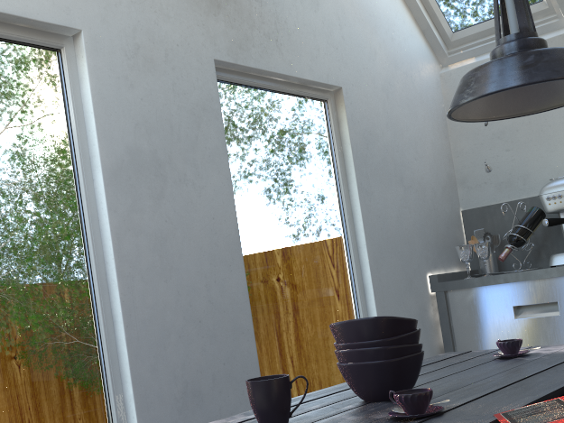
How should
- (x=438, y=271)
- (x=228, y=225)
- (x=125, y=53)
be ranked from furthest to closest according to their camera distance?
(x=438, y=271), (x=228, y=225), (x=125, y=53)

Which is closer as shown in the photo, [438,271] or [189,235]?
[189,235]

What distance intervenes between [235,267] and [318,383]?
0.79 meters

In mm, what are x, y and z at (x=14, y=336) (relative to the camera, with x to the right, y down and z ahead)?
(-869, 406, 2500)

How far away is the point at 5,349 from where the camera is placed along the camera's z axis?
97.0 inches

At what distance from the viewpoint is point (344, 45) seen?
4.28 m

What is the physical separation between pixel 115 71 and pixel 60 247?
0.70m

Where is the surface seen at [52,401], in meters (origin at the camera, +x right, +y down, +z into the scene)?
(-0.77, 0.63, 2.56)

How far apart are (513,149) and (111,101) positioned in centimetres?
278

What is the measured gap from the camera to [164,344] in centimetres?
287

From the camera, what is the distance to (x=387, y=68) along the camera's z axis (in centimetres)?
461

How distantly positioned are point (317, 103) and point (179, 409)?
73.9 inches

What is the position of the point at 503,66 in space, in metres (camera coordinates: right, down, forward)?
(0.57, -0.37, 2.07)

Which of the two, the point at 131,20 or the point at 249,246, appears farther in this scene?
the point at 249,246

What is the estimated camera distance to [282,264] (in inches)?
143

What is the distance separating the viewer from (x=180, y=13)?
10.8ft

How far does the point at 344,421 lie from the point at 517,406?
0.37 metres

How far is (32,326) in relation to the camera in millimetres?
2560

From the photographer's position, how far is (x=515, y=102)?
241cm

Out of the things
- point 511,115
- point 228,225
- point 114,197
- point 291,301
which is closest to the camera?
point 511,115

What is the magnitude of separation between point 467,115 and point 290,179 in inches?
59.7

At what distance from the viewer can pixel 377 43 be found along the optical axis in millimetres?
4568

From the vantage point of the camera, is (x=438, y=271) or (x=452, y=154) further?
(x=452, y=154)
